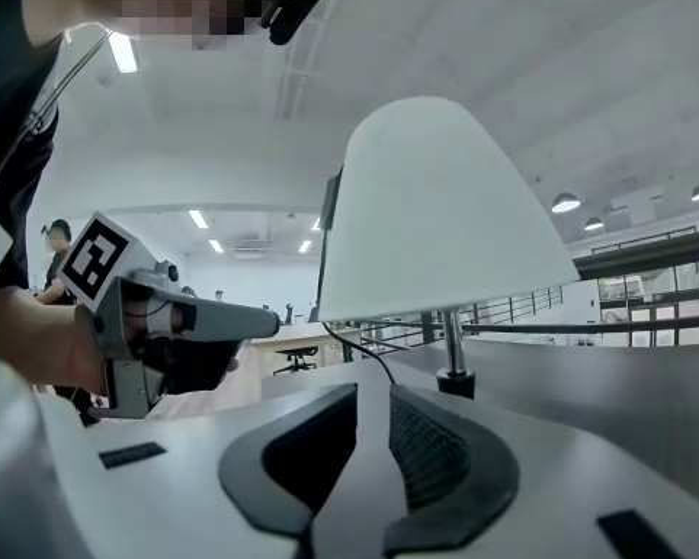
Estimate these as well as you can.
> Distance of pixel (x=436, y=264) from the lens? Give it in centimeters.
10.4
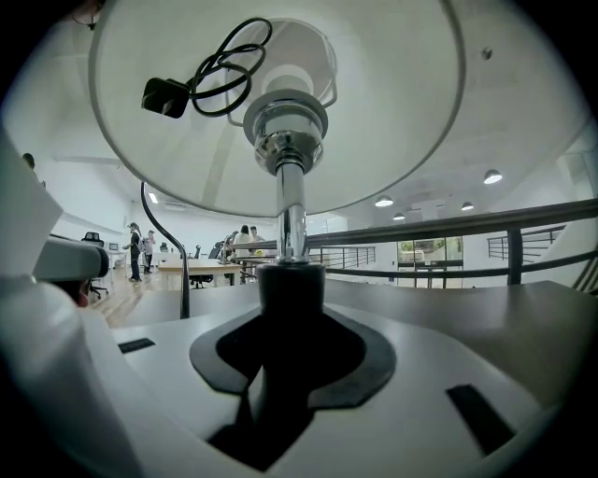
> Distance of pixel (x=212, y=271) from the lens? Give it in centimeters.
130.5
